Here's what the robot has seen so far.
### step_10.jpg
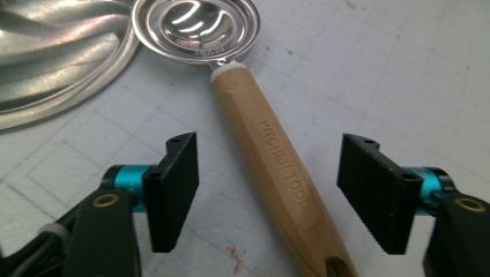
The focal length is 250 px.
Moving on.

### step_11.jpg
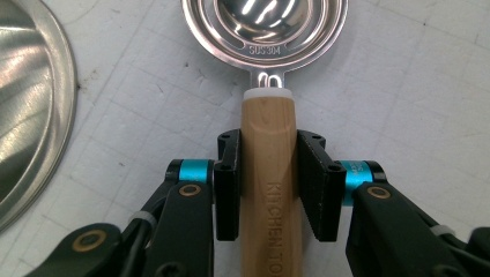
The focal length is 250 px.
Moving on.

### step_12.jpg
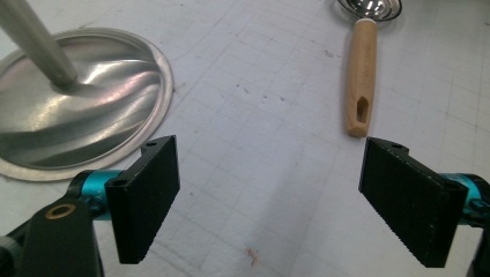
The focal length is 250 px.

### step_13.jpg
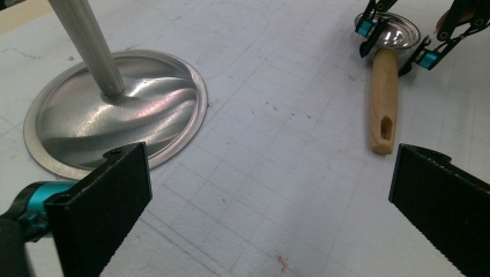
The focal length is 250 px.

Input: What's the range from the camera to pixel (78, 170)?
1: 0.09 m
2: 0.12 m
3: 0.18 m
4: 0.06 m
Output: 3
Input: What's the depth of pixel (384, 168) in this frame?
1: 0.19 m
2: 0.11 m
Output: 1
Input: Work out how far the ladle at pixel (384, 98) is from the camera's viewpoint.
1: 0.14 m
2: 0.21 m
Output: 2
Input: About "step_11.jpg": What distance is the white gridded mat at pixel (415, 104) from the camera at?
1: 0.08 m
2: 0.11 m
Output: 2
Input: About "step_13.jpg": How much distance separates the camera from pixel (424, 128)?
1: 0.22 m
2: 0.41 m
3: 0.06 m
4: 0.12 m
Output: 1
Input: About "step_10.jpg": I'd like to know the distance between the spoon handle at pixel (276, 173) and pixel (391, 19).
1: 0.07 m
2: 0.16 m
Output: 2
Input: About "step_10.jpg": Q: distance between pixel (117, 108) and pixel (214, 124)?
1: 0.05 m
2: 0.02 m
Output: 1
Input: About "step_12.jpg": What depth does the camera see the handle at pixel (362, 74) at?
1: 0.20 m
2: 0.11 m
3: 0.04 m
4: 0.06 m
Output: 1
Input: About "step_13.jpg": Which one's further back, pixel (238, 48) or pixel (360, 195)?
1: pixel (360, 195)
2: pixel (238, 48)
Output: 2
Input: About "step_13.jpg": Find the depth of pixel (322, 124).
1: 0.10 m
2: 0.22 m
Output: 2
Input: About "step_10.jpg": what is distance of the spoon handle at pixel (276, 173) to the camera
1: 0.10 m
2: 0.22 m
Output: 1
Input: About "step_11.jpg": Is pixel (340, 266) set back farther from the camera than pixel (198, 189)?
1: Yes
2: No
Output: 1
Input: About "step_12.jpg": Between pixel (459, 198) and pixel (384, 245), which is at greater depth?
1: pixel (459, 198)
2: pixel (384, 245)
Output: 2
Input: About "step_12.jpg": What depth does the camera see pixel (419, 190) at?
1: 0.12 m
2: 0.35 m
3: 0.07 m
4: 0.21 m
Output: 3
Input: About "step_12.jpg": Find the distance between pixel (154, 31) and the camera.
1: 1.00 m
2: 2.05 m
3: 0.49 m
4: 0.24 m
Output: 4
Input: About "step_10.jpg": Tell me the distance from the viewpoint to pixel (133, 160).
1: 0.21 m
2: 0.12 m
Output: 2
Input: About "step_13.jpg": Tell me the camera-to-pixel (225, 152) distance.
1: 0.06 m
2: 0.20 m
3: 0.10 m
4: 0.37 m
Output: 2
